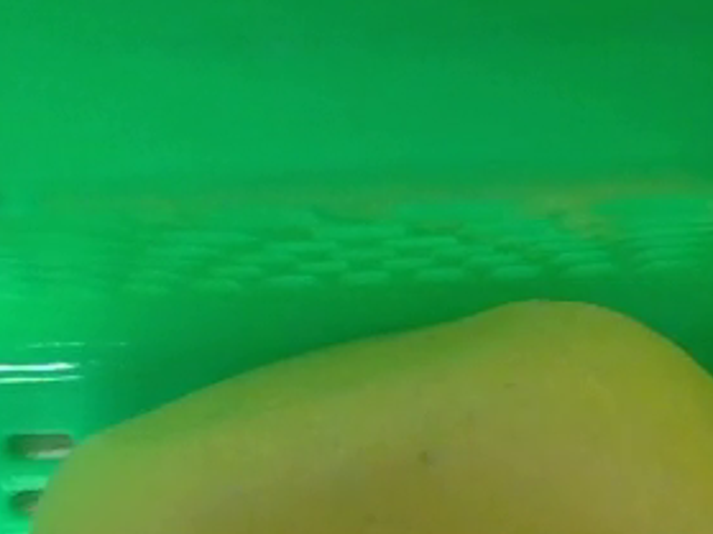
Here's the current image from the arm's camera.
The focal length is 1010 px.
ok so the spot at x=706, y=496 and the spot at x=34, y=11, which one is further away from the camera in this shot
Return JSON. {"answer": "spot at x=34, y=11"}
Let me check the distance from the spot at x=706, y=496 to the spot at x=330, y=249. I need it in cm. Return JSON. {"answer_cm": 4.8}
Find the real distance, not the image one, between the spot at x=254, y=77 and the spot at x=159, y=121. I need it in cm. Return JSON. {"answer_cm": 1.1}
